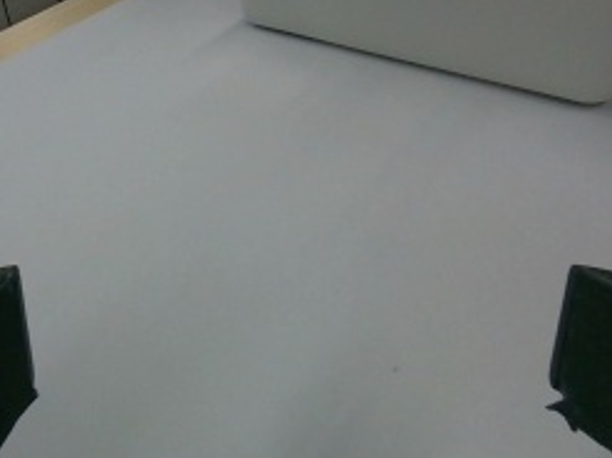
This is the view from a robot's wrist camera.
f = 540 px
**Question:** Would the spot at <261, 40> be farther from the viewpoint than the bin at pixel <467, 11>?
**Answer:** Yes.

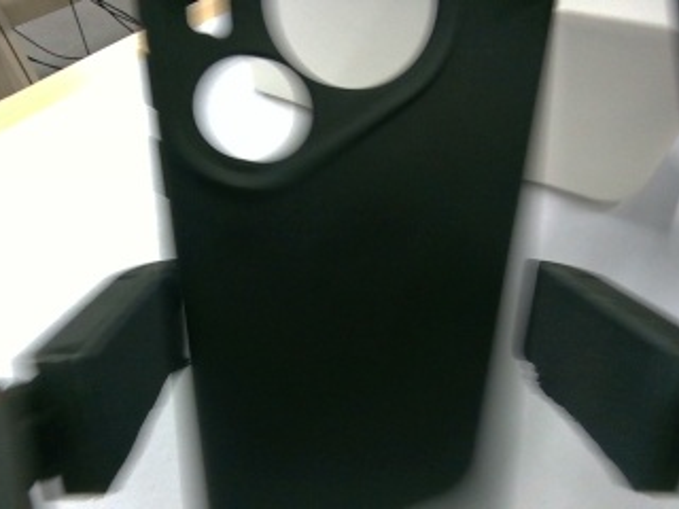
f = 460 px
**Question:** Would the spot at <170, 281> be farther from the viewpoint than the spot at <96, 261>?
**Answer:** No.

